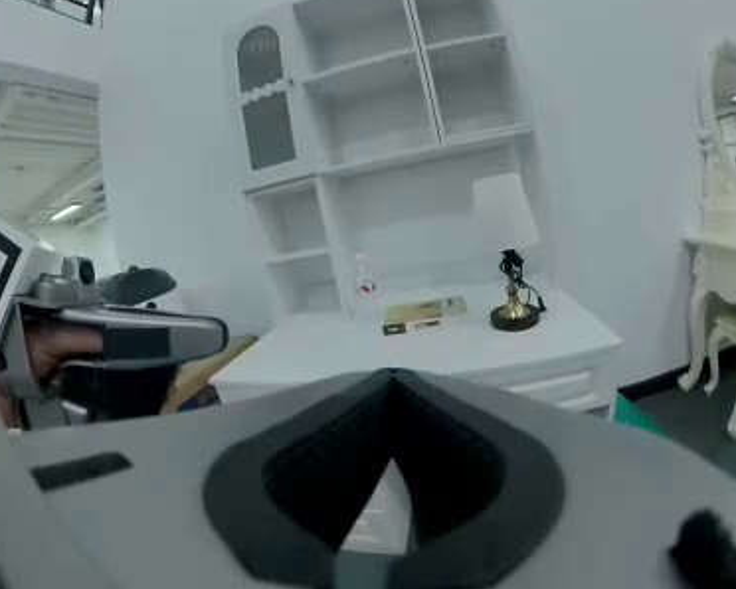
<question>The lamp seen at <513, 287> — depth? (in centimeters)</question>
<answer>73.2 cm.</answer>
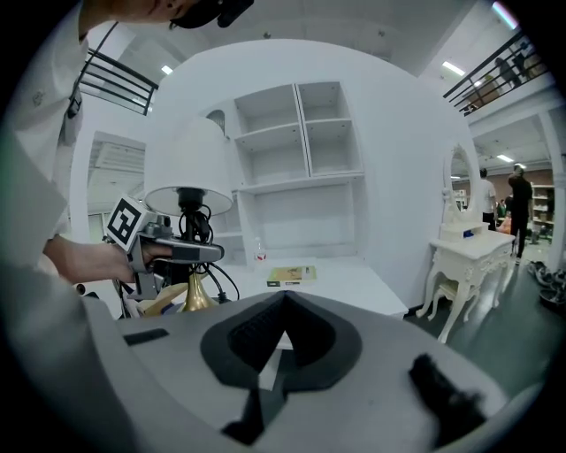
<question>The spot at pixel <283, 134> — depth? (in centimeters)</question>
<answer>74.0 cm.</answer>
